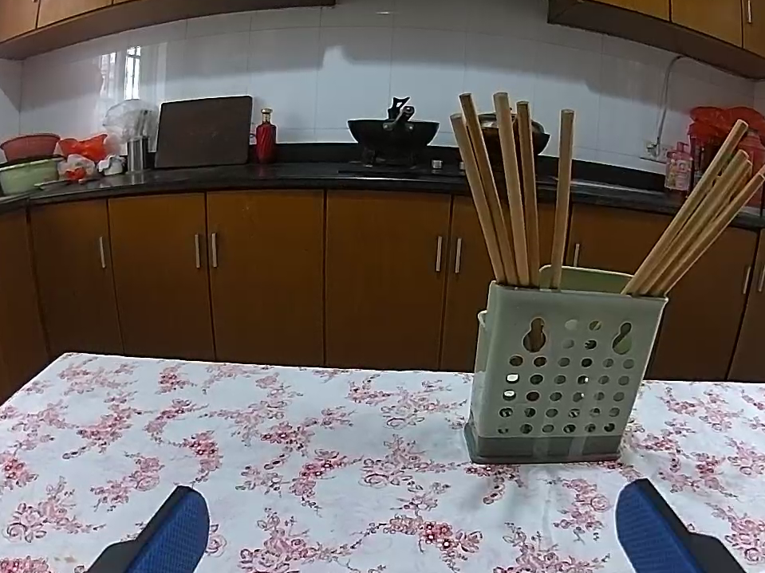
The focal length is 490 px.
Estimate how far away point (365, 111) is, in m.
1.801
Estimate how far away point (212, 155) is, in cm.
176.2
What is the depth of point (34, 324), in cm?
142.9
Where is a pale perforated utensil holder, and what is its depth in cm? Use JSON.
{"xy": [563, 359], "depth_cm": 33.9}
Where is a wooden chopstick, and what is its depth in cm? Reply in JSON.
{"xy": [456, 121], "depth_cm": 24.1}
